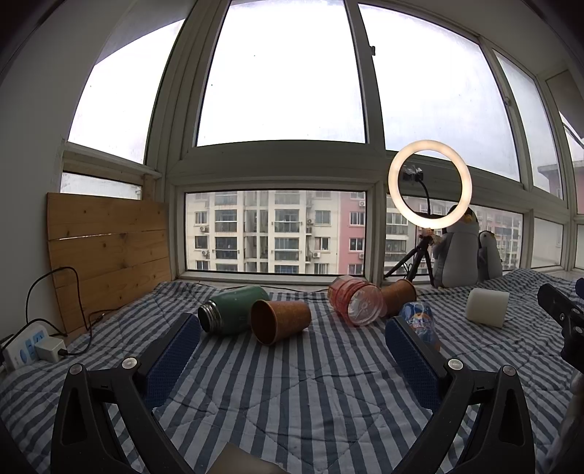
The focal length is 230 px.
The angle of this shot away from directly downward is 86°.
